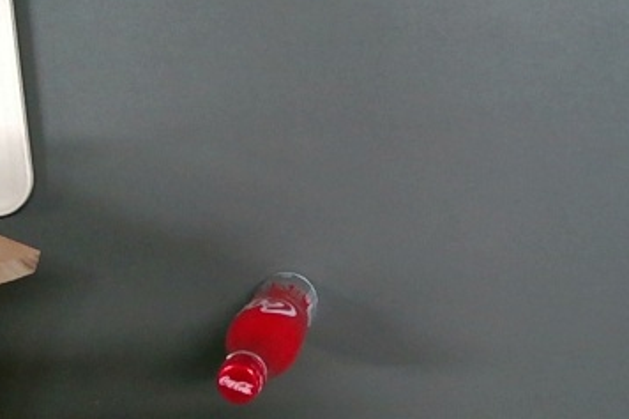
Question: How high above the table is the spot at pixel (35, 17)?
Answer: approximately 0.0 cm

